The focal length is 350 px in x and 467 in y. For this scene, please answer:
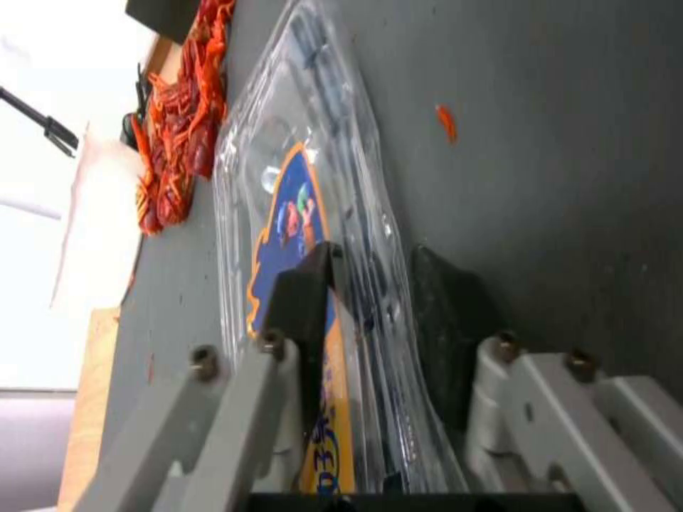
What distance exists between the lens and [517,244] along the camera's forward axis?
10.6cm

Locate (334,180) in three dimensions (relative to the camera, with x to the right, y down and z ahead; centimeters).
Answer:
(-0.4, -2.5, 15.2)

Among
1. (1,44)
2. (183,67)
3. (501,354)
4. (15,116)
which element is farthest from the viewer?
(15,116)

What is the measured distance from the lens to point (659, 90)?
86mm

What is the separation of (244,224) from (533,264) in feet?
0.55

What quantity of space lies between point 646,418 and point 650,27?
3.04 inches

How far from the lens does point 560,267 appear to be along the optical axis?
9.7cm

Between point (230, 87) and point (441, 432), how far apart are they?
0.30 m

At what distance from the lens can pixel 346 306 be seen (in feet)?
0.44

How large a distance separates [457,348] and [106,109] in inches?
36.37

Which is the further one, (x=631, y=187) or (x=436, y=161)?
(x=436, y=161)

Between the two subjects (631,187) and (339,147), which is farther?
(339,147)

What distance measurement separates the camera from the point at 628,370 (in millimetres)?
83

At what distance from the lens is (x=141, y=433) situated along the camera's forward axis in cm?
6.4

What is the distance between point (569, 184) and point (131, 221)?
0.52 m

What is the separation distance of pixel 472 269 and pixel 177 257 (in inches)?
12.77

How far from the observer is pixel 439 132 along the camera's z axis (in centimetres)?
13.5

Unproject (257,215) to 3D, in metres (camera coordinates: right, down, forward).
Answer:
(-0.051, -0.018, 0.204)

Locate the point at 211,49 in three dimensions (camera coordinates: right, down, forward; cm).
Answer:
(-12.9, -15.2, 33.4)

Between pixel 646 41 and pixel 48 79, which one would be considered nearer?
pixel 646 41

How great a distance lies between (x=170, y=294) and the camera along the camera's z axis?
35.7cm

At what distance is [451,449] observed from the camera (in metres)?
0.10

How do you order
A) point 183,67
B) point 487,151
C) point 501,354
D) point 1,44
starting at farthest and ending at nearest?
point 1,44 > point 183,67 > point 487,151 > point 501,354
